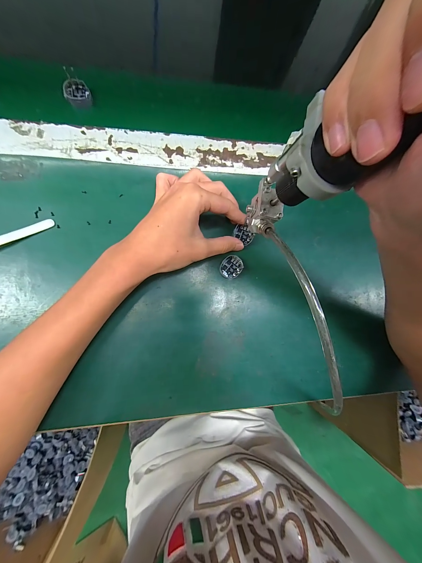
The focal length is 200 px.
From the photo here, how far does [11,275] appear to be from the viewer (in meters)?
0.212

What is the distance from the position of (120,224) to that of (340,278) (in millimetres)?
292

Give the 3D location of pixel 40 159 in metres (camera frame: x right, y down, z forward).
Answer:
(-0.189, -0.135, 0.219)

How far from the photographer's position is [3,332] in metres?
0.208

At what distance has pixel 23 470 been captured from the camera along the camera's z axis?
1.952ft

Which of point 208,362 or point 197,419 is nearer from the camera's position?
point 208,362

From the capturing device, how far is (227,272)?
239 millimetres

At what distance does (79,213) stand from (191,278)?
148 mm

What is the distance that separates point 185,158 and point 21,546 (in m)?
1.179

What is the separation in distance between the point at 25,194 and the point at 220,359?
0.291m

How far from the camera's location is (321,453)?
1.001m

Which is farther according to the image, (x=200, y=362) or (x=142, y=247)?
(x=200, y=362)

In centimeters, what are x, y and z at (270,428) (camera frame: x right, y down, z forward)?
(11.5, 28.2, 37.9)

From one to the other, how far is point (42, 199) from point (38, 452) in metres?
0.810

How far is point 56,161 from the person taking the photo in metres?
0.222

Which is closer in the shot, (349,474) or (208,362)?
(208,362)

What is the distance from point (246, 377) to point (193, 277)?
0.445 feet

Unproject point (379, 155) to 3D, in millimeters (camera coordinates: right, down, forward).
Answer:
(58, -43, 68)

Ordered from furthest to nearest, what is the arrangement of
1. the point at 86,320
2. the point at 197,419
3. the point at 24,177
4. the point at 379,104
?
1. the point at 197,419
2. the point at 24,177
3. the point at 86,320
4. the point at 379,104

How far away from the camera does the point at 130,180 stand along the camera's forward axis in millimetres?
237

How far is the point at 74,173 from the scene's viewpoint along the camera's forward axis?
0.223 m

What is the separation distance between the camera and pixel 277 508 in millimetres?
216

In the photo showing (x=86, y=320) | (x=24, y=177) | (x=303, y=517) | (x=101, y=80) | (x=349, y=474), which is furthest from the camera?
(x=349, y=474)
